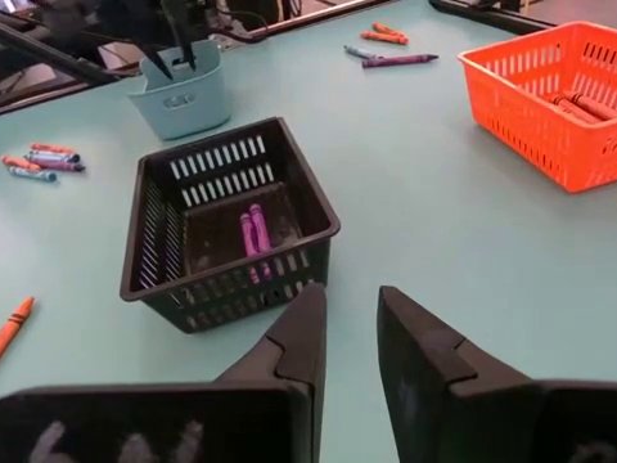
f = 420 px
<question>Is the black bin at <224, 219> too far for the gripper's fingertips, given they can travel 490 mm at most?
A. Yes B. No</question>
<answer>B</answer>
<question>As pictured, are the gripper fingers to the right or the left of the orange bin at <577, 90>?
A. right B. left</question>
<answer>B</answer>
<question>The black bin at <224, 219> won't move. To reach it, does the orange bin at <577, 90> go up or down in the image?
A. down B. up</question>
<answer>A</answer>
